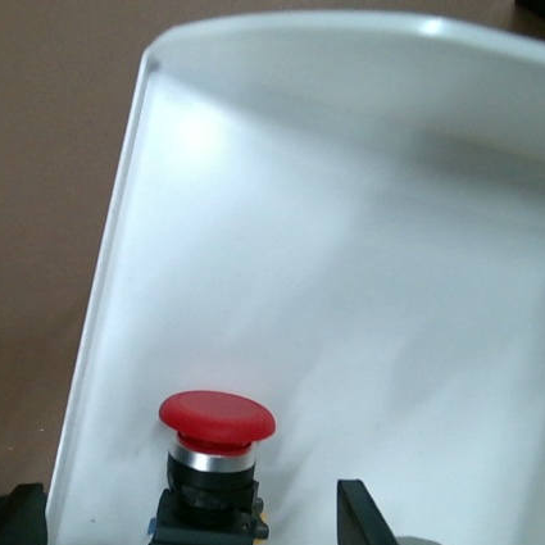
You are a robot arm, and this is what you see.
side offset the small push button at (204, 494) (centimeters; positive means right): +0.5
